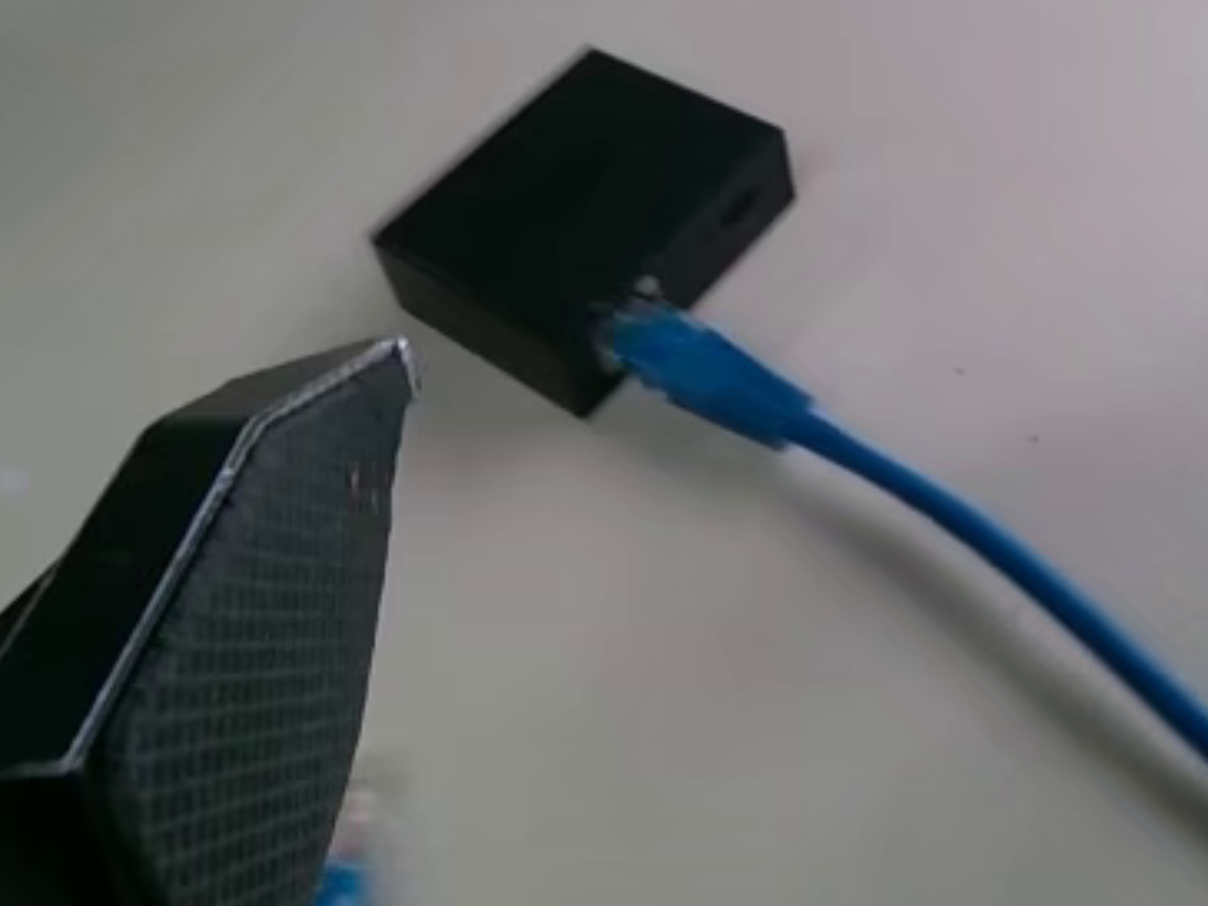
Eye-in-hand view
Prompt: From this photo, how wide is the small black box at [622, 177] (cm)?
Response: 6 centimeters

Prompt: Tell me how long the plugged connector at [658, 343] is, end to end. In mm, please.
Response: 31 millimeters

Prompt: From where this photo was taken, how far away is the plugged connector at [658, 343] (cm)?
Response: 19 centimeters

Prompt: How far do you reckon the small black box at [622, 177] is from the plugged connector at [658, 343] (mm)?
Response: 33 millimeters

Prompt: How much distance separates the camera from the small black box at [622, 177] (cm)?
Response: 21 centimeters

